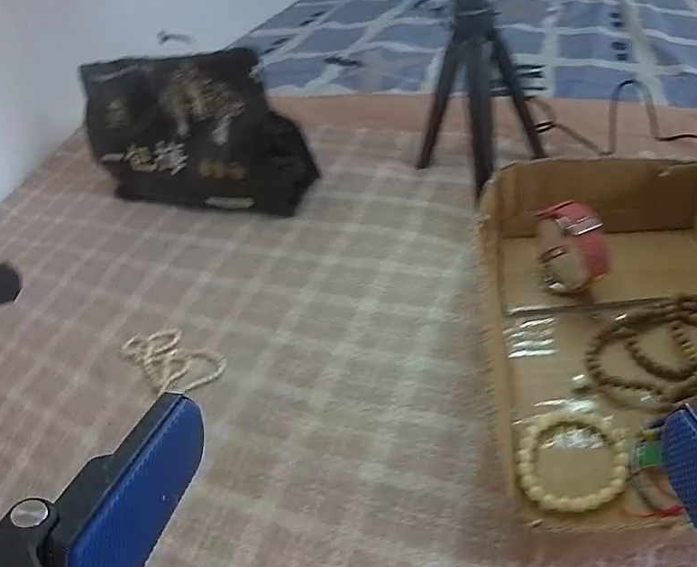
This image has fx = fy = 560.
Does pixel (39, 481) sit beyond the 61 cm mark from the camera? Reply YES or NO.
NO
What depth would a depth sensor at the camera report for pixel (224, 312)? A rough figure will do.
40 cm
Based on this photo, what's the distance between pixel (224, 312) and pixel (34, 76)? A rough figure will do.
50 cm
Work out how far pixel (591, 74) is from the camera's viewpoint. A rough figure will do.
63 cm
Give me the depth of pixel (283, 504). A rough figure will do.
28 cm
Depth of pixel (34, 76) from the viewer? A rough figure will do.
63 cm
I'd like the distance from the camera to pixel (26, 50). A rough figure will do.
60 cm
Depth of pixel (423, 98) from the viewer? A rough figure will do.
60 cm
